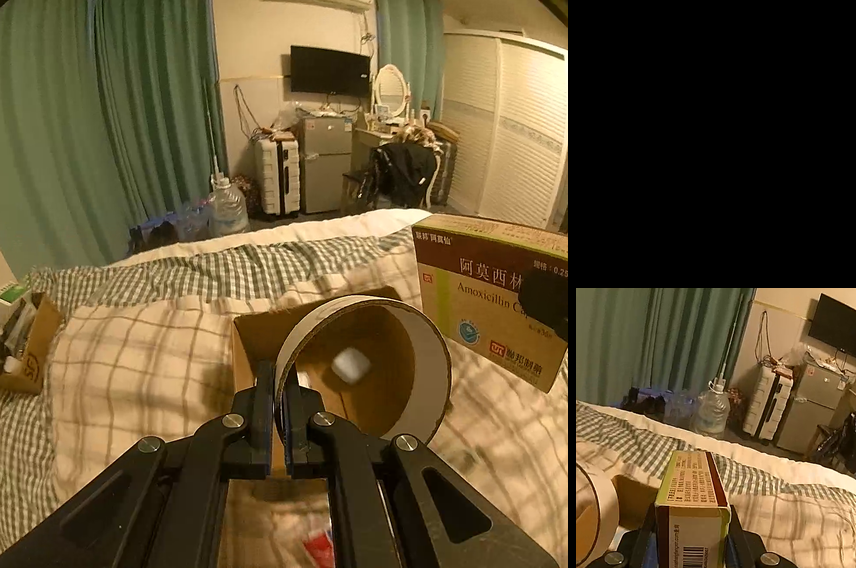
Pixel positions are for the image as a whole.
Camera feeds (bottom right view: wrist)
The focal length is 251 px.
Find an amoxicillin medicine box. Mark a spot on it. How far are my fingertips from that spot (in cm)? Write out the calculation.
Where the fingertips would meet: at (693, 515), depth ≈ 12.9 cm
Amoxicillin medicine box: at (692, 540), depth ≈ 9.6 cm
Forward = object depth − fingertip depth = 9.6 − 12.9 = -3.3 cm
Right of the fingertips ≈ -0.1 cm
Down from the fingertips ≈ 0.2 cm
Total distance = √(forward² + right² + down²) = √((-3.3)² + (-0.1)² + 0.2²) = 3.3 cm
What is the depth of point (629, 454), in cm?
58.5
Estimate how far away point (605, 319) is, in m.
1.469
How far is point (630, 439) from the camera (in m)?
0.642
